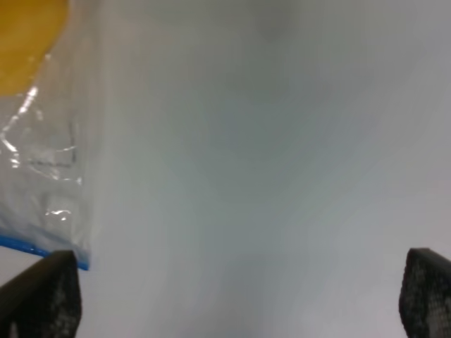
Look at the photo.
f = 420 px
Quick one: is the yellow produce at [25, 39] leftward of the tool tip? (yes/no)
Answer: Yes.
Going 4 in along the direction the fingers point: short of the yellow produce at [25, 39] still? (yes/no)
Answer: Yes.
